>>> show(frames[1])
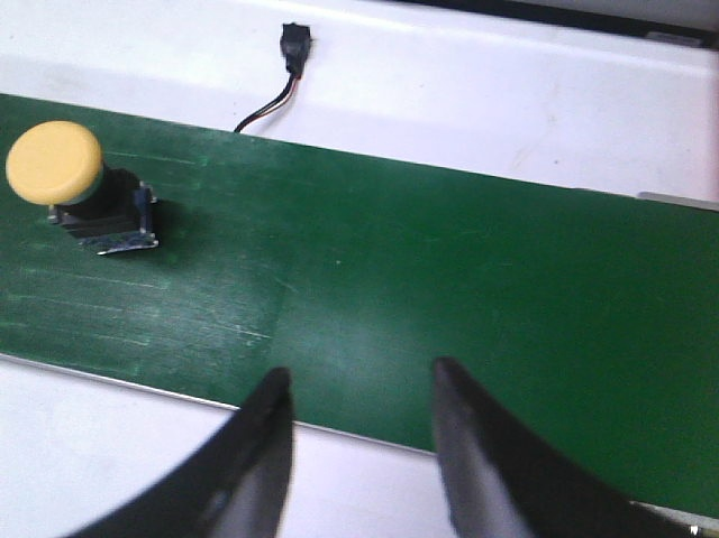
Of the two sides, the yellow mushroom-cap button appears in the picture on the left.
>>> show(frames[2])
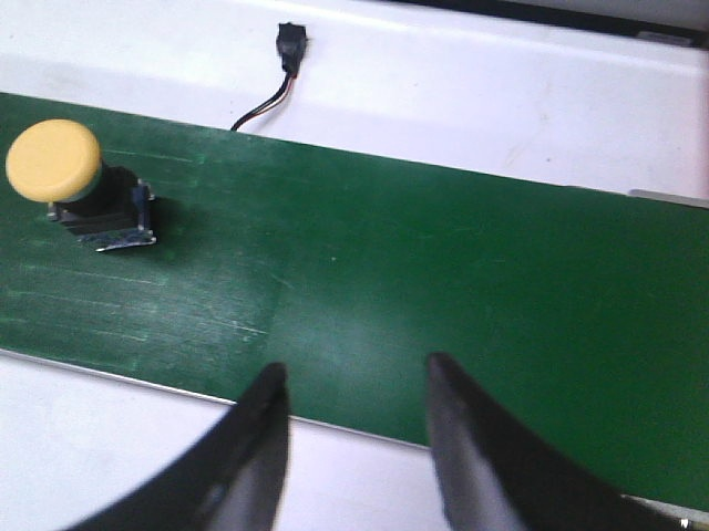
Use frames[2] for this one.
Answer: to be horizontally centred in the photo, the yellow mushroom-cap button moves right.
